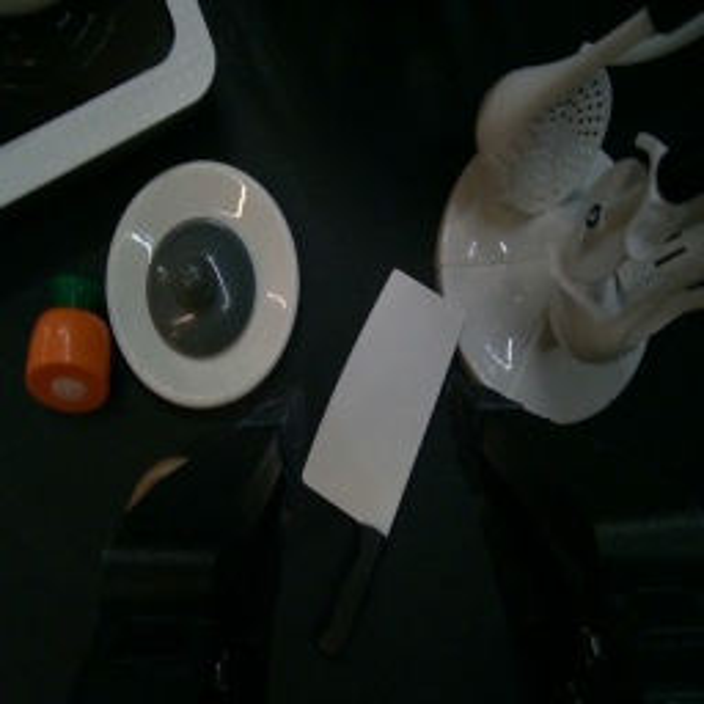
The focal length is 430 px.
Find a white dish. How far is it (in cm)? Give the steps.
Location: (232, 196)
Edges: (108, 284), (298, 284)
Apparent size = 298 - 108 = 190 px
Real size ≈ 9.8 cm
Depth = focal length · real size / apparent size = 430 · 9.8 / 190 = 22.2 cm
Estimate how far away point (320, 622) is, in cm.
22.6
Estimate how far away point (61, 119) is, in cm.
20.3
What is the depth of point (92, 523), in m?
0.217
